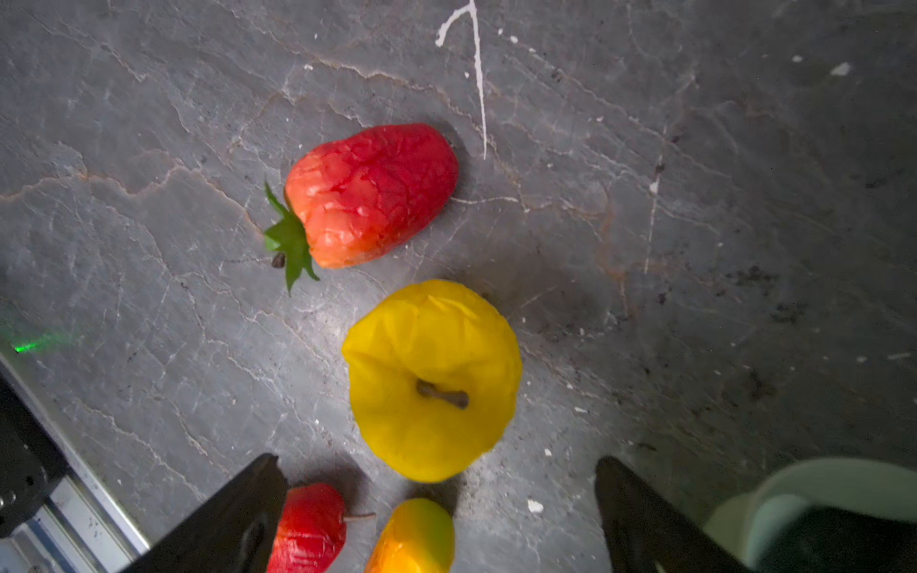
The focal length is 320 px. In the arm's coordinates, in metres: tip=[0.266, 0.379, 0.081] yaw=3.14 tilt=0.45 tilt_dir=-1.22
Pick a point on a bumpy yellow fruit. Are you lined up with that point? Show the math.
Bumpy yellow fruit: at (431, 377)
Where the gripper would land: (447, 451)
Offset right in the picture ≈ -0.006 m
Offset up in the picture ≈ 0.021 m
Picture right, in the arm's axes = (cos(yaw), sin(yaw)) = (cos(3.14), sin(3.14)) = (-1.000, 0.002)
Picture up, in the arm's axes = (-sin(yaw), cos(yaw)) = (-0.002, -1.000)
Move = offset right * picture right + offset up * picture up = -0.006 * (-1.000, 0.002) + 0.021 * (-0.002, -1.000) = (0.006, -0.021) m
Goal = tip + move = (0.266, 0.379) + (0.006, -0.021) = (0.272, 0.358) m
Length of the move = sqrt(0.006^2 + (-0.021)^2) = 0.022 m
Lined up (within 0.02 m)? 0.022 >= 0.02, so no
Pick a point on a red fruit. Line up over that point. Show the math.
Red fruit: at (371, 196)
Where the gripper would land: (447, 451)
Offset right in the picture ≈ -0.031 m
Offset up in the picture ≈ 0.080 m
Picture right, in the arm's axes = (cos(yaw), sin(yaw)) = (cos(3.14), sin(3.14)) = (-1.000, 0.002)
Picture up, in the arm's axes = (-sin(yaw), cos(yaw)) = (-0.002, -1.000)
Move = offset right * picture right + offset up * picture up = -0.031 * (-1.000, 0.002) + 0.080 * (-0.002, -1.000) = (0.031, -0.080) m
Goal = tip + move = (0.266, 0.379) + (0.031, -0.080) = (0.297, 0.299) m
Length of the move = sqrt(0.031^2 + (-0.080)^2) = 0.086 m
Lined up already (within 0.02 m)? 0.086 >= 0.02, so no
